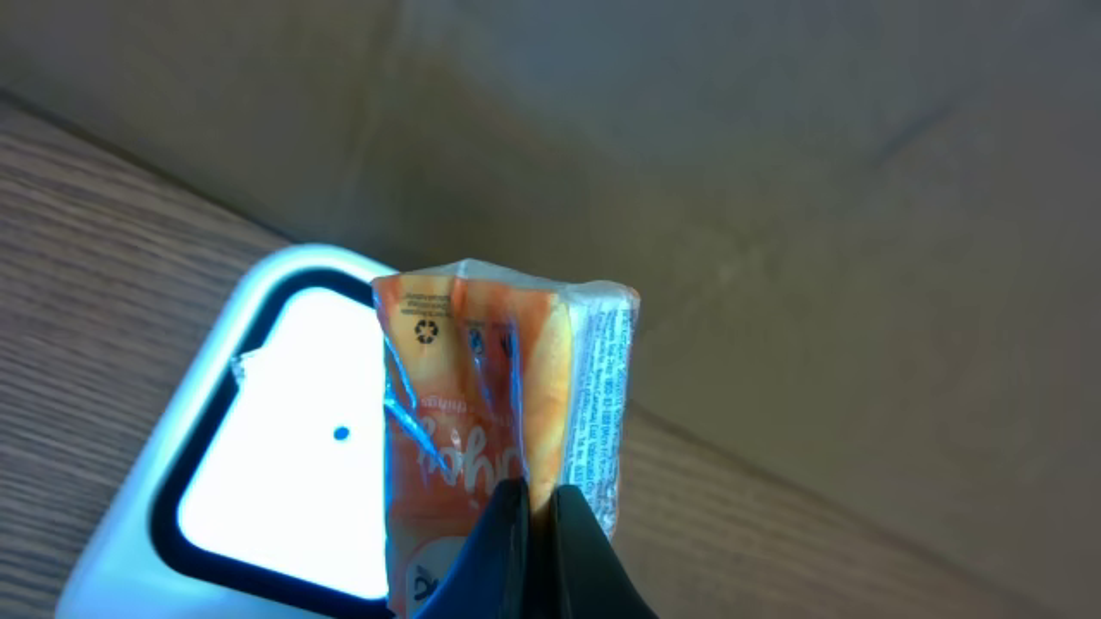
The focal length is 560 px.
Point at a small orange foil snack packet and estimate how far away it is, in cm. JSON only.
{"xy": [506, 337], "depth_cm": 9.2}
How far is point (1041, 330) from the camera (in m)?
0.203
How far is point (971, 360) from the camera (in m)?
0.223
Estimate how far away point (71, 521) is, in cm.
17.8
